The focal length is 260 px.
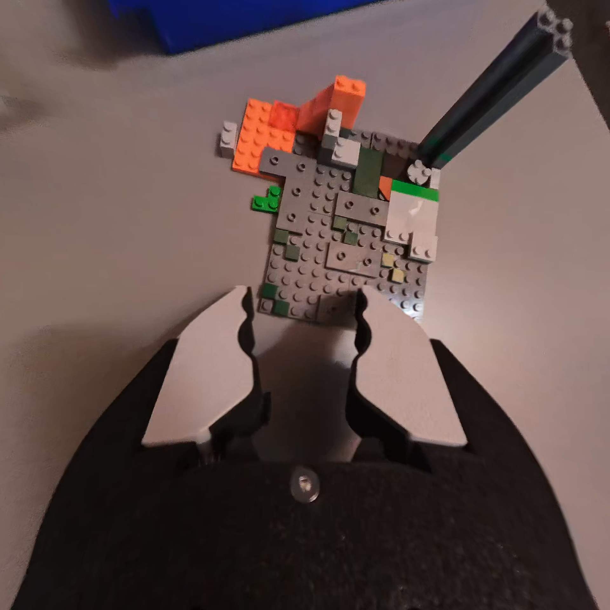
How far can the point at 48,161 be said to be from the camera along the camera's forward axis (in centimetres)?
14.1

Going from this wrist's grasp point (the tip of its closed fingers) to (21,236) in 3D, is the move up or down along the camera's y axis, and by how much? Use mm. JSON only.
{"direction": "up", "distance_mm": 27}

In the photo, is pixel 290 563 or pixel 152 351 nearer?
pixel 290 563

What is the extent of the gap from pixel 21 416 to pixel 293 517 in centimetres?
15.8

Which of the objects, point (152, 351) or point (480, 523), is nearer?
point (480, 523)

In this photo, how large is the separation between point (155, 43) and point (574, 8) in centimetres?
32.7

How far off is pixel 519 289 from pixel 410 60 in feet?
0.581

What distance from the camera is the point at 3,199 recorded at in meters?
0.135

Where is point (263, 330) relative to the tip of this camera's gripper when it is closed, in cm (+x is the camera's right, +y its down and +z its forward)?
(-2.3, 2.3, 0.1)

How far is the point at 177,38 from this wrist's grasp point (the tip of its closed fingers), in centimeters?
16.5

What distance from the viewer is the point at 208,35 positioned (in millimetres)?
154

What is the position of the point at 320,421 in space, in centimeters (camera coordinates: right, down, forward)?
(0.9, 6.5, 14.3)

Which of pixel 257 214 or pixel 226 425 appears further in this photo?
pixel 257 214

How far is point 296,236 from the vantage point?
0.153 metres

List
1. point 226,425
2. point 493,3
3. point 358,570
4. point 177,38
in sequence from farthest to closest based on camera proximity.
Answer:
point 493,3
point 177,38
point 226,425
point 358,570

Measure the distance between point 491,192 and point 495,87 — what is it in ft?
0.237

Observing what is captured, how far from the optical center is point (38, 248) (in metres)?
0.135

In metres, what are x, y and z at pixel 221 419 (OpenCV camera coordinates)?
(-0.021, 0.029, 0.065)

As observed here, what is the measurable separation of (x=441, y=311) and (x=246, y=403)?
138mm

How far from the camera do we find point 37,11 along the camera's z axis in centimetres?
15.0

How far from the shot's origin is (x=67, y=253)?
136 millimetres

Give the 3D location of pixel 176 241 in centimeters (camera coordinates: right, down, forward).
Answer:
(-7.3, -3.6, 14.5)

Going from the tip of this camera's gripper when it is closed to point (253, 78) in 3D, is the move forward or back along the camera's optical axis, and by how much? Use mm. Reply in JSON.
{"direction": "forward", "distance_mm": 20}

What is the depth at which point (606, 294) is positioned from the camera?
0.178 metres

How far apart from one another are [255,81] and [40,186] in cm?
13.9

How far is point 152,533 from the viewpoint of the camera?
0.043 m

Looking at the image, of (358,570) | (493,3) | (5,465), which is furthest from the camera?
(493,3)
